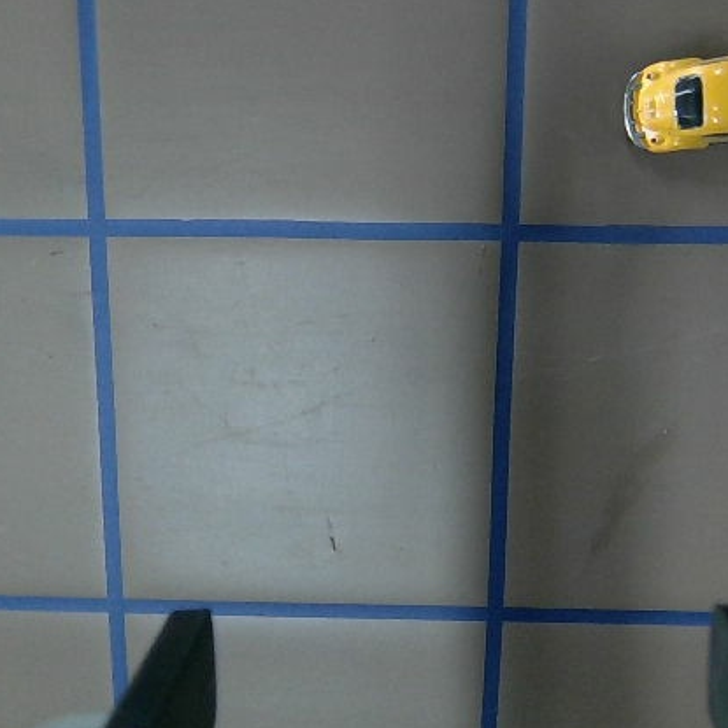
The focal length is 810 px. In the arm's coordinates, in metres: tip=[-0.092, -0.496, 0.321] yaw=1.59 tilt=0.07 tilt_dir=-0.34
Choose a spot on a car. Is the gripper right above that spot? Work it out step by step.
Car: at (686, 104)
Spot straight below the gripper: (438, 335)
Offset right in the image ~ 0.122 m
Offset up in the image ~ 0.126 m
Image right, in the arm's axes = (cos(yaw), sin(yaw)) = (cos(1.59), sin(1.59)) = (-0.019, 1.000)
Image up, in the arm's axes = (-sin(yaw), cos(yaw)) = (-1.000, -0.019)
Move = offset right * image right + offset up * image up = 0.122 * (-0.019, 1.000) + 0.126 * (-1.000, -0.019) = (-0.128, 0.120) m
Goal = tip + move = (-0.092, -0.496) + (-0.128, 0.120) = (-0.220, -0.376) m
Distance to move = sqrt((-0.128)**2 + 0.120**2) = 0.175 m
Lined up (within 0.02 m)? 0.175 >= 0.02, so no
